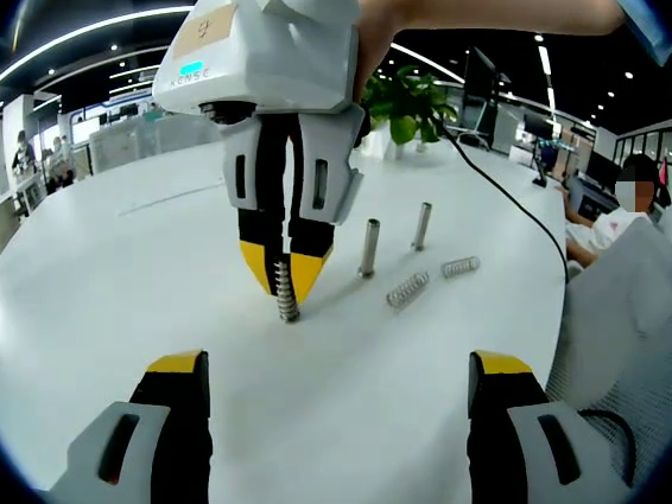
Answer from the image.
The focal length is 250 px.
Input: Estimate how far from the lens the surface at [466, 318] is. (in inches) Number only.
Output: 7.9
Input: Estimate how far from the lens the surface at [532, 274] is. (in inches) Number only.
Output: 10.3
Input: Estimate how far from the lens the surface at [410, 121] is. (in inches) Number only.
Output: 23.0
